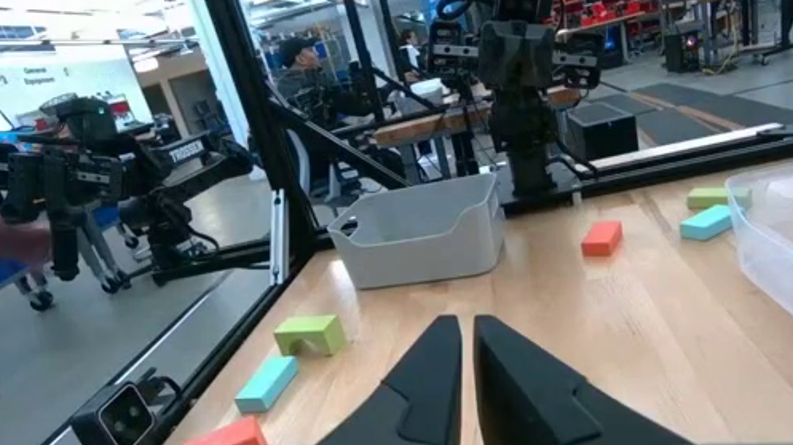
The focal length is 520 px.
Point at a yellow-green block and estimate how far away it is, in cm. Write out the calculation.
Location: (315, 330)
Edge pixels: (275, 335), (343, 335)
Size in the image = 343 - 275 = 68 px
Physical size ≈ 6.8 cm
Depth = focal length × physical size / size in the image = 520 × 6.8 / 68 = 52.0 cm
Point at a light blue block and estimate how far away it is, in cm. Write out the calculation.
Location: (257, 396)
Edge pixels: (244, 412), (290, 357)
Size in the image = √((290 - 244)² + (412 - 357)²) = 72 px
Physical size ≈ 6.3 cm
Depth = focal length × physical size / size in the image = 520 × 6.3 / 72 = 45.5 cm
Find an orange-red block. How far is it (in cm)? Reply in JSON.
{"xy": [602, 241], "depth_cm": 54.4}
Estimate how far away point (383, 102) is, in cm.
231.3
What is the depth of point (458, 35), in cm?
56.3
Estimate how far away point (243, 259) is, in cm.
83.4
